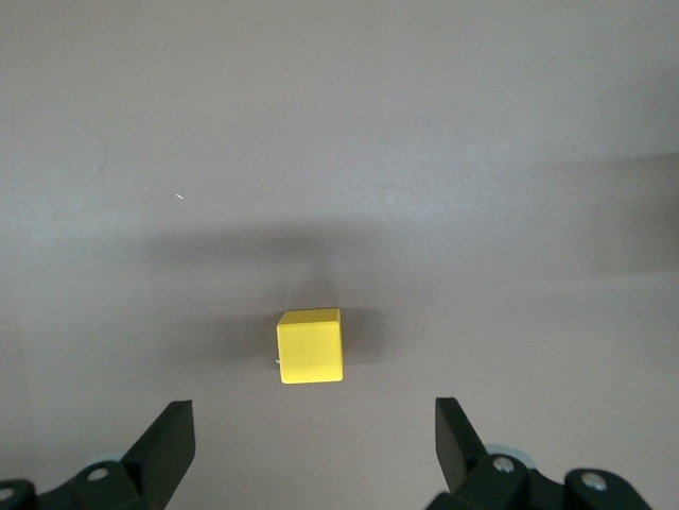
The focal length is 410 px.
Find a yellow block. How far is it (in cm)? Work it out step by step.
Location: (310, 334)
Opposite edges: (308, 311), (311, 382)
Apparent span = √((311 - 308)² + (382 - 311)²) = 71 px
True span ≈ 5.9 cm
Depth = focal length × true span / apparent span = 410 × 5.9 / 71 = 34.1 cm
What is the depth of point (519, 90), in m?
0.345
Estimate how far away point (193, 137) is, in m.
0.356
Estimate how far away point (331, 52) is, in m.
0.346
